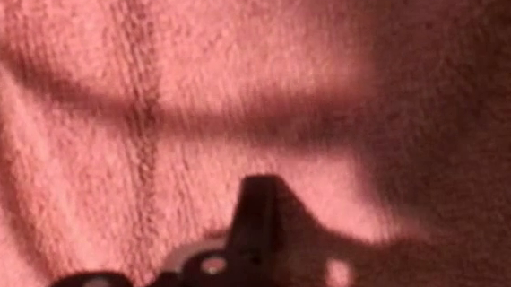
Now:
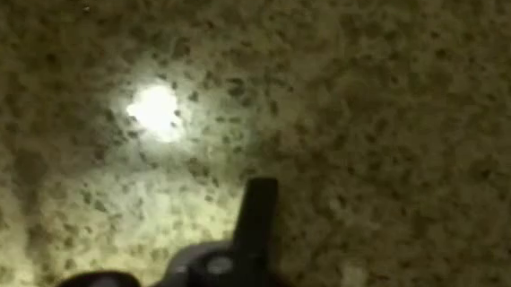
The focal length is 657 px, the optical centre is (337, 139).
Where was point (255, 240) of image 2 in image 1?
on the gripper
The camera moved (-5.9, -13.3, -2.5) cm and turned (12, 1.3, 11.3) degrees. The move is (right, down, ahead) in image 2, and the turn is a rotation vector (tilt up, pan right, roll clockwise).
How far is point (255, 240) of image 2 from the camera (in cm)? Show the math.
Same point in image 1: it moves with the camera, so can't triangulate
Estimated depth ≈ 12.6 cm
